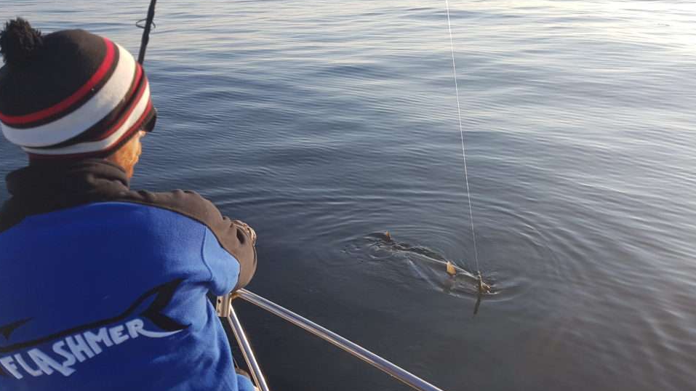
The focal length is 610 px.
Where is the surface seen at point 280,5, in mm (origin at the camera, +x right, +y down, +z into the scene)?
(-2578, -7244, 23419)

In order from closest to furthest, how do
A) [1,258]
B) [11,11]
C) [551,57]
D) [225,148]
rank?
[1,258] → [225,148] → [551,57] → [11,11]

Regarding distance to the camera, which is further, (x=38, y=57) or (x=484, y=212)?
(x=484, y=212)

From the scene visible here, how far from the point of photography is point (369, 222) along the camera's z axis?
20.6 ft

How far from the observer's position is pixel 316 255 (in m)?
5.60

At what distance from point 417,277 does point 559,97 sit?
739 cm

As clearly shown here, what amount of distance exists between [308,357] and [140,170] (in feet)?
13.9

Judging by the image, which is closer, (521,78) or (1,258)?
(1,258)

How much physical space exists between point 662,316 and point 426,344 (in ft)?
6.32

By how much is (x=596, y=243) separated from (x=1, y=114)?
5.55 m

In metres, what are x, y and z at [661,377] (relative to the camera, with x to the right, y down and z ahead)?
(2.11, 1.23, 4.15)

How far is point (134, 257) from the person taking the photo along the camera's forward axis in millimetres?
1206

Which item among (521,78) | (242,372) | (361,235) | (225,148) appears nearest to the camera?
(242,372)

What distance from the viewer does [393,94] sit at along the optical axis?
11411mm

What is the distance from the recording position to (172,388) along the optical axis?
1353 mm

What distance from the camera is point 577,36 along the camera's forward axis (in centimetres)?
1862

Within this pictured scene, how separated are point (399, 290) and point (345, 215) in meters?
1.63

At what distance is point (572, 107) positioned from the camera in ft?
35.1

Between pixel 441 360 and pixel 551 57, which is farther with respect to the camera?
pixel 551 57

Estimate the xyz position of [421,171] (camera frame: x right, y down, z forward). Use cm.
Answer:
(93, -30, 776)

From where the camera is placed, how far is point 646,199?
22.7 ft

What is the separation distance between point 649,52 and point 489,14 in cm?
815

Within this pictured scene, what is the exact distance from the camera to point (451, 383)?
4023 mm
